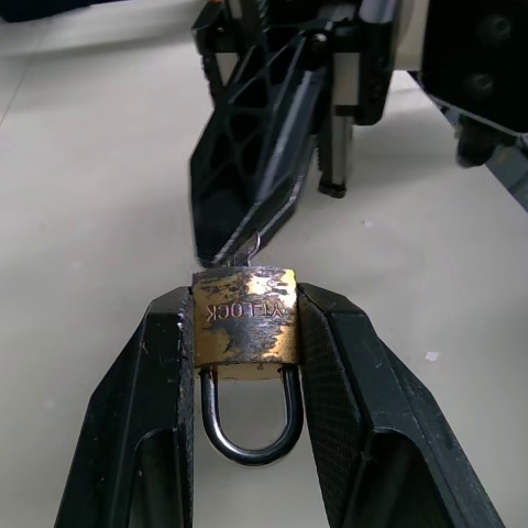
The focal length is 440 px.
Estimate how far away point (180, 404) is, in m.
0.063
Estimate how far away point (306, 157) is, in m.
0.115
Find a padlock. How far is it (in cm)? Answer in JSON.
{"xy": [245, 316], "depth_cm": 9.1}
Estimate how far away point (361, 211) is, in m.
0.274
